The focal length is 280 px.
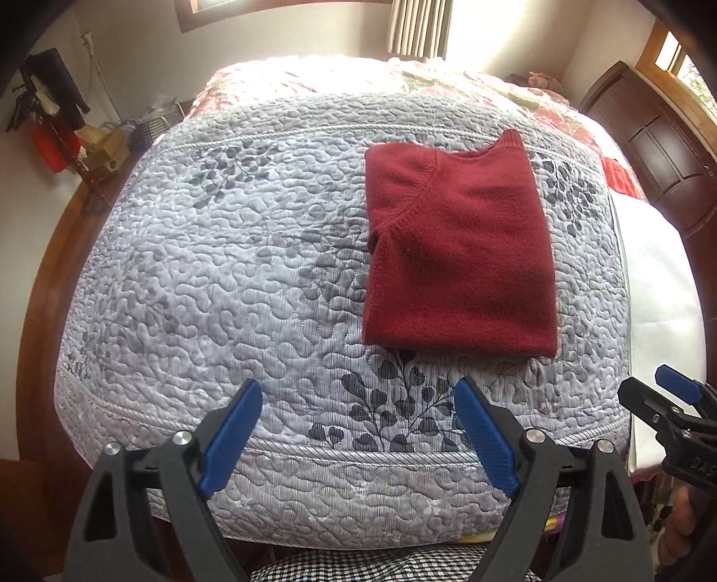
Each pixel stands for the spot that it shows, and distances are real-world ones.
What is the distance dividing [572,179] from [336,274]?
1.549 feet

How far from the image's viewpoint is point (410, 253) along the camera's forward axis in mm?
280

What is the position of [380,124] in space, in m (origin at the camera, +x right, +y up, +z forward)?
(0.037, 0.288, 0.413)

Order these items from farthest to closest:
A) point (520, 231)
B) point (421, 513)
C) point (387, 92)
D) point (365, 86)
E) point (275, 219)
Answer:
point (365, 86)
point (387, 92)
point (275, 219)
point (520, 231)
point (421, 513)

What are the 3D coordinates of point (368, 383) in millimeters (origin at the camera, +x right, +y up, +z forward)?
(11, -100, 287)

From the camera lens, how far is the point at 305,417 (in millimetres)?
278

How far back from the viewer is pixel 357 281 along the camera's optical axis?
330 millimetres

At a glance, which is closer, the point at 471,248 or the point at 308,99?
the point at 471,248

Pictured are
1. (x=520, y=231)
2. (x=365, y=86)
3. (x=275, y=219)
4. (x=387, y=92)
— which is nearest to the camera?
(x=520, y=231)

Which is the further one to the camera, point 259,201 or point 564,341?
point 259,201

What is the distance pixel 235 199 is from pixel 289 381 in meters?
0.288

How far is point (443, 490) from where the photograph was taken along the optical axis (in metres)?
0.242

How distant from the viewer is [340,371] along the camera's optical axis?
11.42 inches

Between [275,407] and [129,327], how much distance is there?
0.237 meters

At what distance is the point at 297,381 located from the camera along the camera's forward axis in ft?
0.940

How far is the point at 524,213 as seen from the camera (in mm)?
290

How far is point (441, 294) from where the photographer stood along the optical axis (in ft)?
0.926

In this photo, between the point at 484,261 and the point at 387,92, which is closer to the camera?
the point at 484,261

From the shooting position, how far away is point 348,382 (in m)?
0.287

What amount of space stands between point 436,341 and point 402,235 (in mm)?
115

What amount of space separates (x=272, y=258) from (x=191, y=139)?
0.375 metres

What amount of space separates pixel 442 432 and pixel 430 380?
6.3cm

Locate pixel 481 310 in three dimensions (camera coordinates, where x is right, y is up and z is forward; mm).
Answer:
(134, -20, 278)
